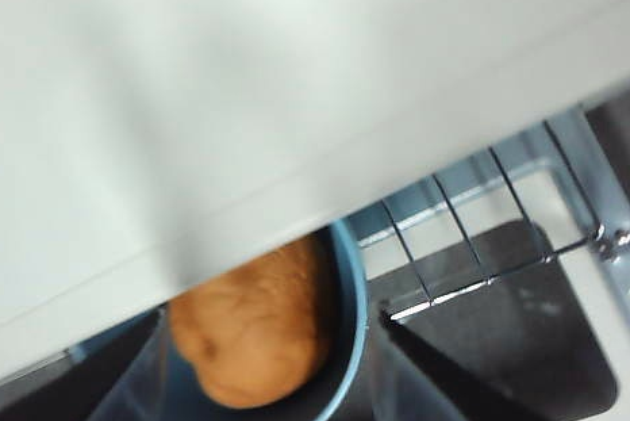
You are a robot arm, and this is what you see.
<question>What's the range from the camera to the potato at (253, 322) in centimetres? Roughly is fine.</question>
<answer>approx. 22cm</answer>
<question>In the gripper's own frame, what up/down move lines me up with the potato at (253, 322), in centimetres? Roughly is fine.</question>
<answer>4cm down</answer>
